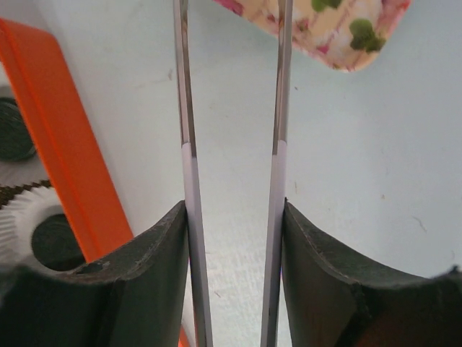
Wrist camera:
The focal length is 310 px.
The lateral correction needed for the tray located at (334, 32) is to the right.
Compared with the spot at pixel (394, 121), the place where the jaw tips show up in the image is lower.
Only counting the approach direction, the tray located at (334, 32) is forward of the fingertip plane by 13.0 cm.
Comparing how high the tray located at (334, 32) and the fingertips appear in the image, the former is higher.
